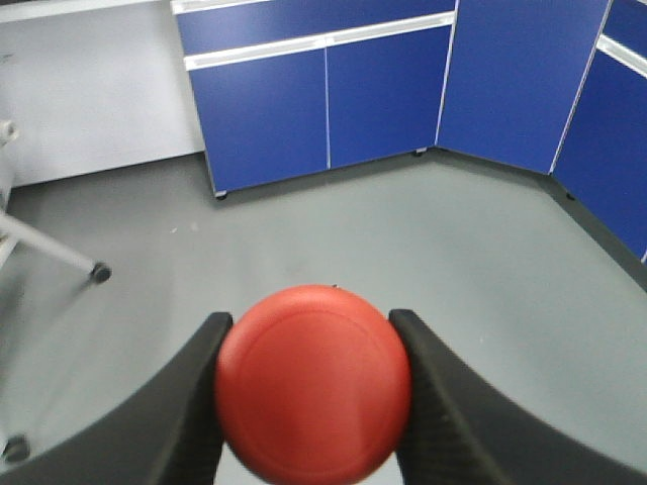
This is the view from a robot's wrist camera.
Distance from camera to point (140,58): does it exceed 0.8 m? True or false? True
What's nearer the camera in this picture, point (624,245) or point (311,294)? Point (311,294)
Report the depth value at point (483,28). 1.44 m
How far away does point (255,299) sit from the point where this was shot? 1.38 m
